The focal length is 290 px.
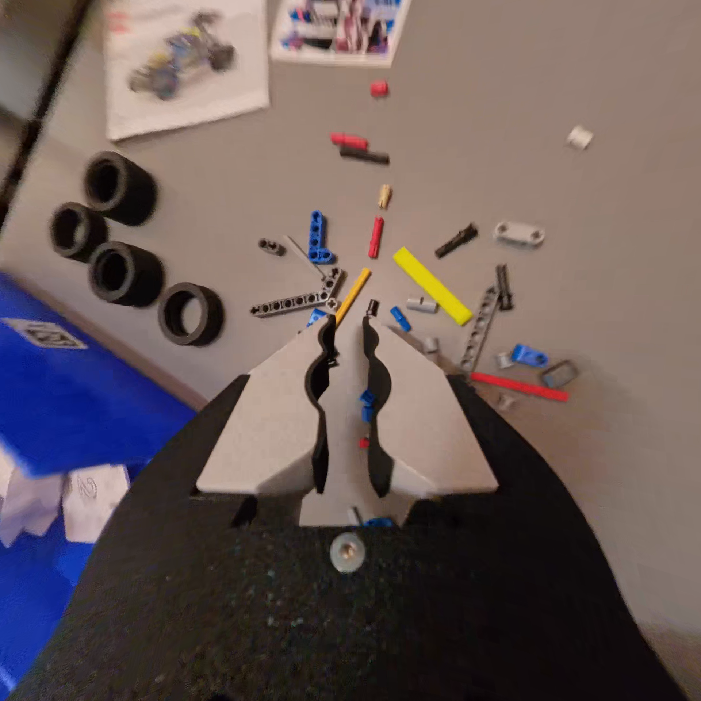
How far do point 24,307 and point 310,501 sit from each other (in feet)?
0.85

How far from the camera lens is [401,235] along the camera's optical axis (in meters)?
0.17

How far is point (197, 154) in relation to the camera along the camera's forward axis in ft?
0.69

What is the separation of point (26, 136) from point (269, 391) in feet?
1.20

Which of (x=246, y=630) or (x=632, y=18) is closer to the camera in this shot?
(x=246, y=630)

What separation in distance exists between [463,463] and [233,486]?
5.2 centimetres

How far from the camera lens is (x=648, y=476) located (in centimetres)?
14.3

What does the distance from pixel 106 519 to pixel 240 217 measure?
0.24 meters

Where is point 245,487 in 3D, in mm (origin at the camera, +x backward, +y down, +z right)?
(-64, 30, -23)

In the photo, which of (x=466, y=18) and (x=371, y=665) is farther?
(x=466, y=18)

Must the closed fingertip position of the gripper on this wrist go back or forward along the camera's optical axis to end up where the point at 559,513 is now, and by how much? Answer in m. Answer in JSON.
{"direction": "back", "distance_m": 0.093}

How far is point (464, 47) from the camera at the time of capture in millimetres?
165

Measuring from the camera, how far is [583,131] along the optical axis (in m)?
0.15

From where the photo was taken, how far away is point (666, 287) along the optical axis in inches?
5.56

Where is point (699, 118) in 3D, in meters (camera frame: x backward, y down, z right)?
(-0.138, -0.109, 0.164)

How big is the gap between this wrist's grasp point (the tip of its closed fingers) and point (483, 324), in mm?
72

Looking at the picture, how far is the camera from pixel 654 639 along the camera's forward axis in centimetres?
14.3

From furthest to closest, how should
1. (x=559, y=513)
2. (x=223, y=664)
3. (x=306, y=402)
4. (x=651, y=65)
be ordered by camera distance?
(x=651, y=65), (x=306, y=402), (x=559, y=513), (x=223, y=664)

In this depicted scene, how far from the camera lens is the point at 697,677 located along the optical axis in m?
0.14

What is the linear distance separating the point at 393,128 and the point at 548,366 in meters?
0.16

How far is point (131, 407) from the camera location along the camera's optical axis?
0.566ft

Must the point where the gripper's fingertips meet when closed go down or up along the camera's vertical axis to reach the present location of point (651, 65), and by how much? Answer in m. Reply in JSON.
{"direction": "up", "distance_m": 0.124}

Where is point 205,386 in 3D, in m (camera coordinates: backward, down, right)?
(-0.209, 0.026, -0.103)

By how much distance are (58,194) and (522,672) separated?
0.38m

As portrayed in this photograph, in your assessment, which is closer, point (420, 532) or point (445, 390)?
point (420, 532)

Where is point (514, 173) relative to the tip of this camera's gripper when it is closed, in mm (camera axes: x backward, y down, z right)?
(-6, -81, 88)

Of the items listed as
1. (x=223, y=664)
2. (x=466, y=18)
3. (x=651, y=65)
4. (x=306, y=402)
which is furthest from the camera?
(x=466, y=18)
